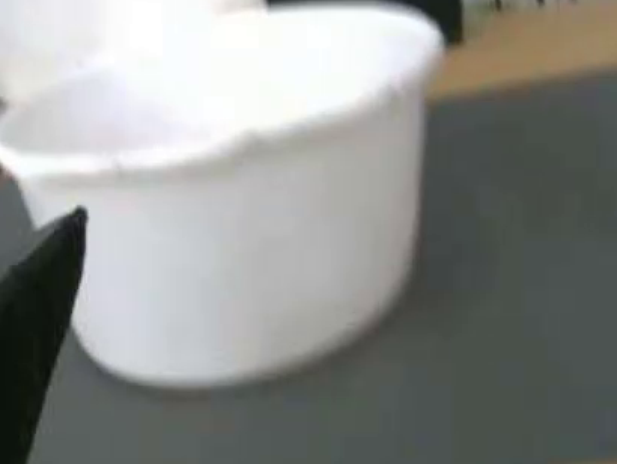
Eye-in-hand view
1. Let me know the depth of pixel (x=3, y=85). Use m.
The camera is 0.883 m from pixel (x=3, y=85).
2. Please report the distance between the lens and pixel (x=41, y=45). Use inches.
Pixel (x=41, y=45) sits about 34.3 in away.
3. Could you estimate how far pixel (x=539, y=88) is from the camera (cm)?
Its depth is about 60.1 cm.
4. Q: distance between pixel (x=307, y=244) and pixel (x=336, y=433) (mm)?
61 mm
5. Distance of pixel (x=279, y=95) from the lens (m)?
0.477 m, roughly.
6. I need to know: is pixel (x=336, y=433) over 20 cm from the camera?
yep
